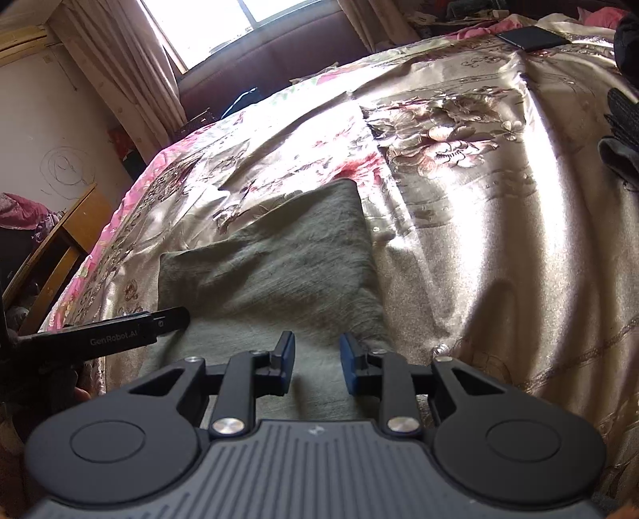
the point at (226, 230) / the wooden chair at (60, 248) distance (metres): 1.287
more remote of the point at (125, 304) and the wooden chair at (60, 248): wooden chair at (60, 248)
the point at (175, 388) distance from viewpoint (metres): 0.065
